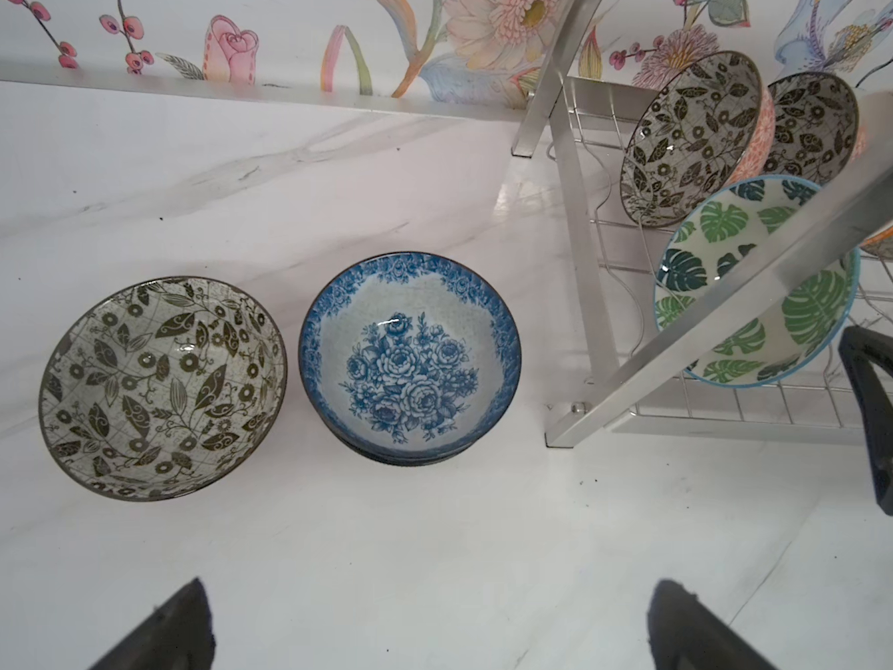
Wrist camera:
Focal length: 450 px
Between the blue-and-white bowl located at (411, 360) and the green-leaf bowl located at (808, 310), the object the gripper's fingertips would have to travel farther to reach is the green-leaf bowl.
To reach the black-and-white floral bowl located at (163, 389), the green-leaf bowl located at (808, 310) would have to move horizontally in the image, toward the left.
